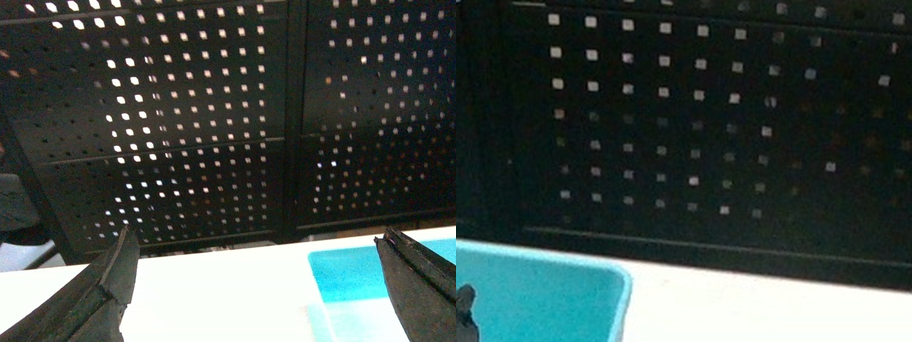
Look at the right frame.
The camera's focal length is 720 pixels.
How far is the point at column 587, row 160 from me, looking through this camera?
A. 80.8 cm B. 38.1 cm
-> A
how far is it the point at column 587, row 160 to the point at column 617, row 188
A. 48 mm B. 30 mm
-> A
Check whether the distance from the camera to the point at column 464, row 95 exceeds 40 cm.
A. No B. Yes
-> B
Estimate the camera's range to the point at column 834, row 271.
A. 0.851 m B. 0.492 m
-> A
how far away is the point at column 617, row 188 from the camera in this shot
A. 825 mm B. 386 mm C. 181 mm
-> A
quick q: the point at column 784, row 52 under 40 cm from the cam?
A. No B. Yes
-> A
